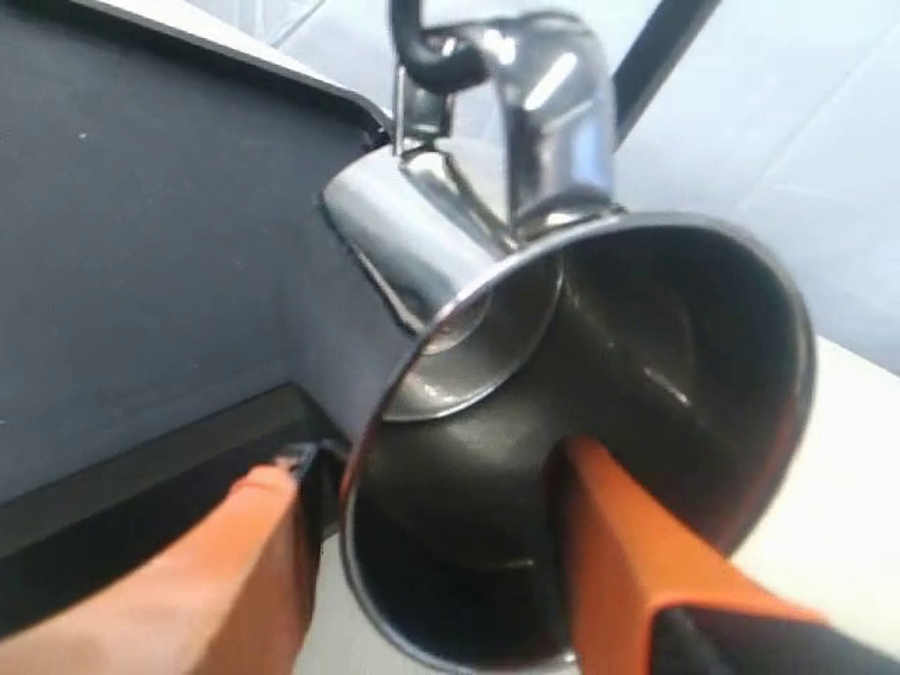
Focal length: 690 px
[request] If the end effector should aim straight at the handle at (x=556, y=97), what in-plane move is needed?
[A] right: 1.5 cm, then up: 6.6 cm
[B] right: 1.5 cm, then down: 6.6 cm
[reply] A
